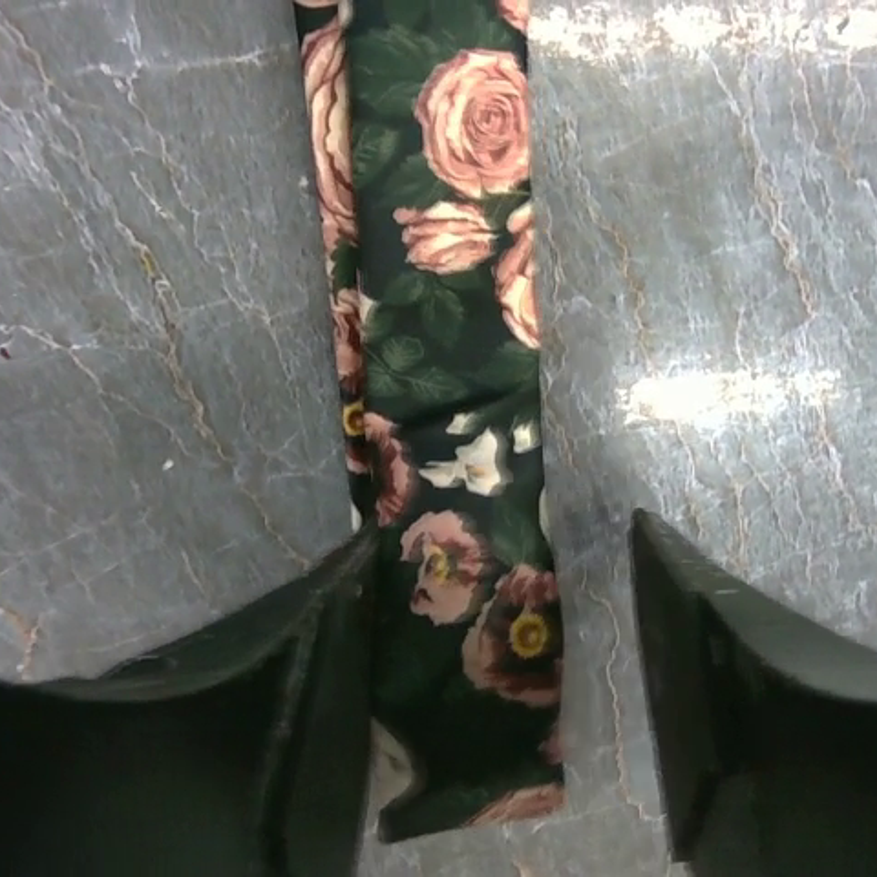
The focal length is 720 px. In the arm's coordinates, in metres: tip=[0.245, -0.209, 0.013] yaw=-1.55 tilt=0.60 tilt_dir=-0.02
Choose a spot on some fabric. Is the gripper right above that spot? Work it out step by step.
Fabric: at (417, 90)
Spot straight below the gripper: (516, 530)
Offset right in the image ≈ -0.016 m
Offset up in the image ≈ 0.081 m
Image right, in the arm's axes = (cos(yaw), sin(yaw)) = (cos(-1.55), sin(-1.55)) = (0.021, -1.000)
Image up, in the arm's axes = (-sin(yaw), cos(yaw)) = (1.000, 0.021)
Move = offset right * image right + offset up * image up = -0.016 * (0.021, -1.000) + 0.081 * (1.000, 0.021) = (0.081, 0.018) m
New position = tip + move = (0.245, -0.209) + (0.081, 0.018) = (0.326, -0.191) m
Length of the move = sqrt(0.081^2 + 0.018^2) = 0.083 m
Lined up (within 0.02 m)? 0.083 >= 0.02, so no
